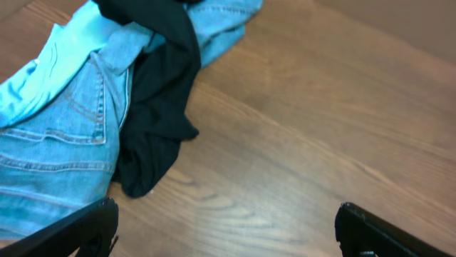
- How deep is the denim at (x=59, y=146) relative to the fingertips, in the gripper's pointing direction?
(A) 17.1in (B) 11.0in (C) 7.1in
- C
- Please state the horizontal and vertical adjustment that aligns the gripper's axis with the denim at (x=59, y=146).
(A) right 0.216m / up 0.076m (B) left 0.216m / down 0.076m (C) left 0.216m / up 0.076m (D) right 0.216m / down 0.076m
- B
